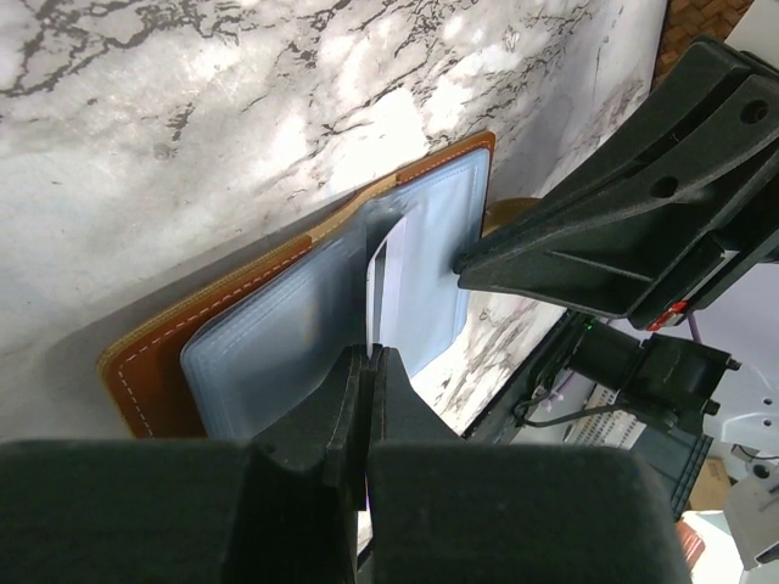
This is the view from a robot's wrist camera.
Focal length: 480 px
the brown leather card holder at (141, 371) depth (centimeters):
10
